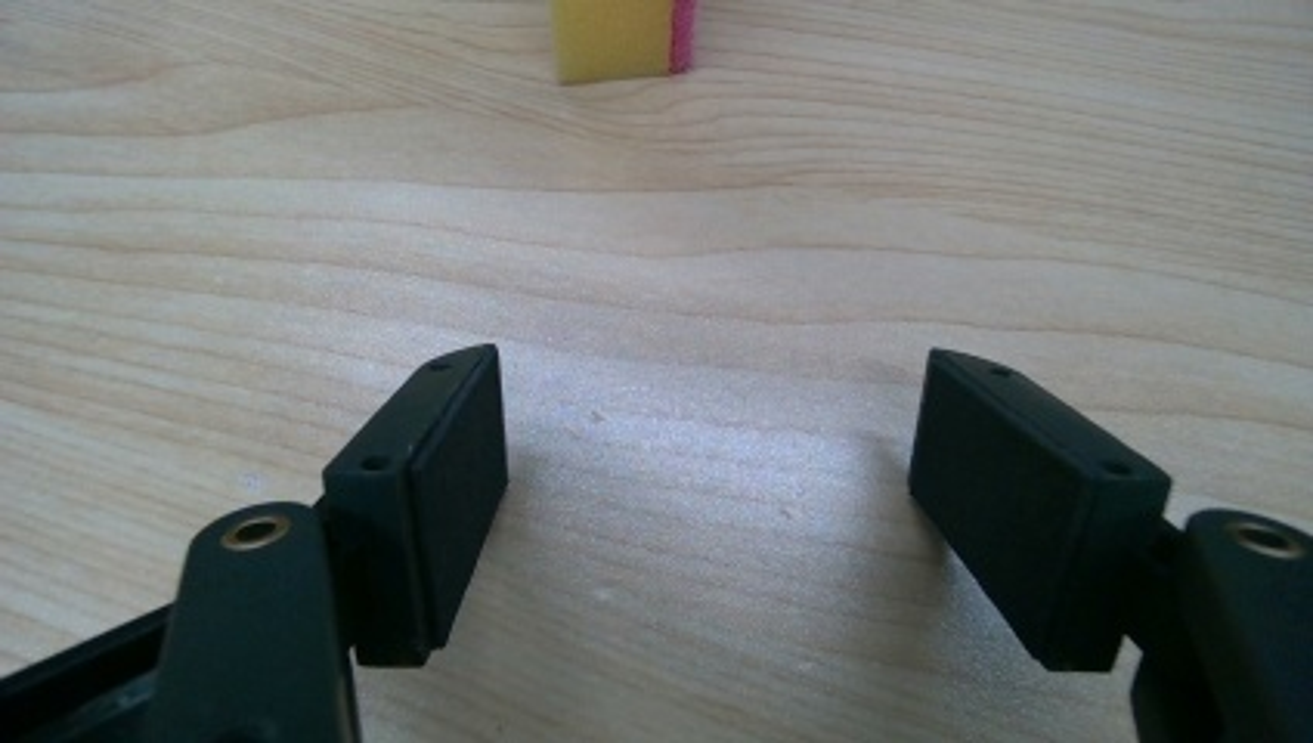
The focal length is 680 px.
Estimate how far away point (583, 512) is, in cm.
10.5
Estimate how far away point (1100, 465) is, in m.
0.064
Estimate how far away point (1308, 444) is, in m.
0.112
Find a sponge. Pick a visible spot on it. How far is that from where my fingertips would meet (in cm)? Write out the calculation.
Where the fingertips would meet: pixel (708, 410), depth ≈ 11.2 cm
Sponge: pixel (620, 38), depth ≈ 14.1 cm
Forward = object depth - fingertip depth = 14.1 - 11.2 = 2.9 cm
Right of the fingertips ≈ -1.6 cm
Down from the fingertips ≈ -7.7 cm
Total distance = √(forward² + right² + down²) = √(2.9² + (-1.6)² + (-7.7)²) = 8.4 cm
